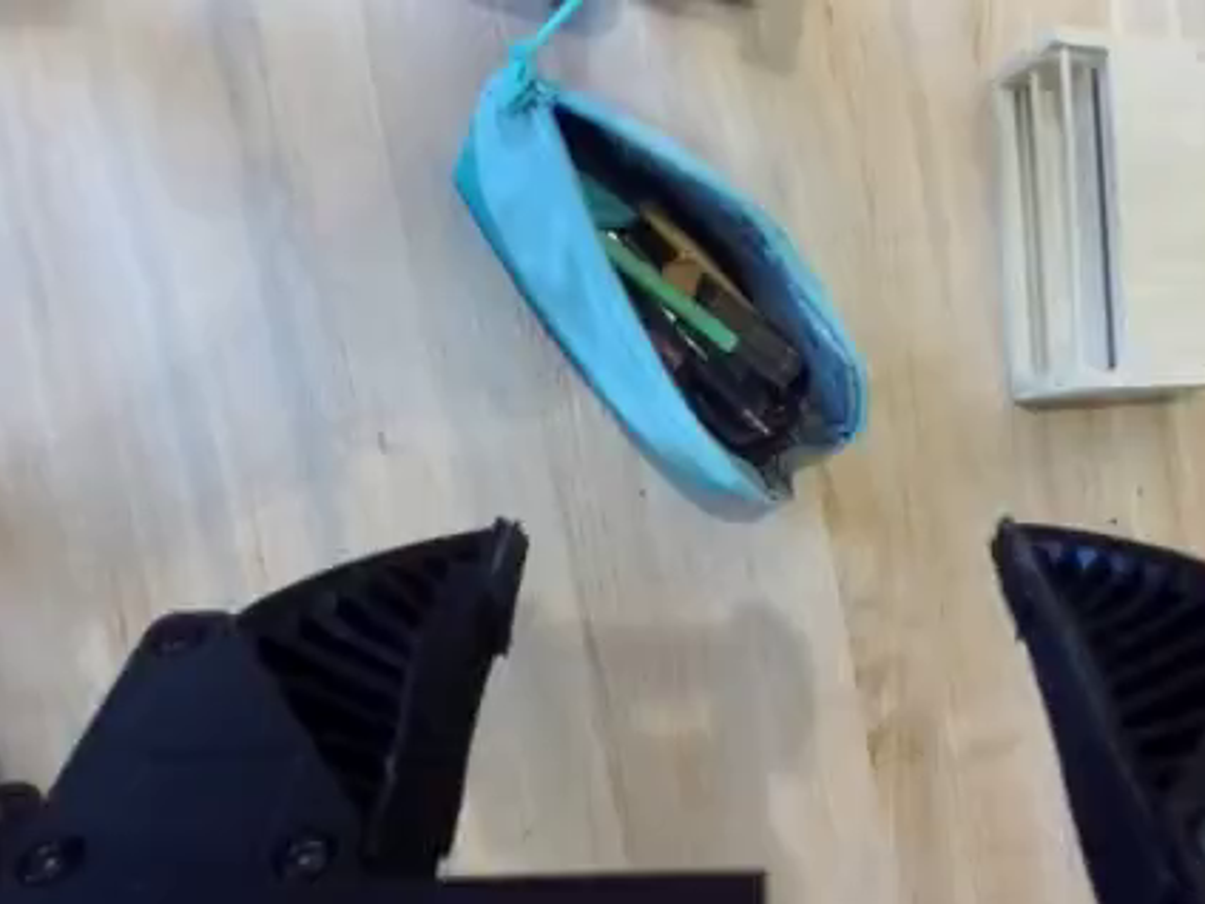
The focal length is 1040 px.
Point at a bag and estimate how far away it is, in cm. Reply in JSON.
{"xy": [518, 169], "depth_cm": 46.5}
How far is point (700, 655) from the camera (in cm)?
53.8
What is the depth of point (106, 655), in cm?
47.1
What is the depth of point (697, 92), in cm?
54.6
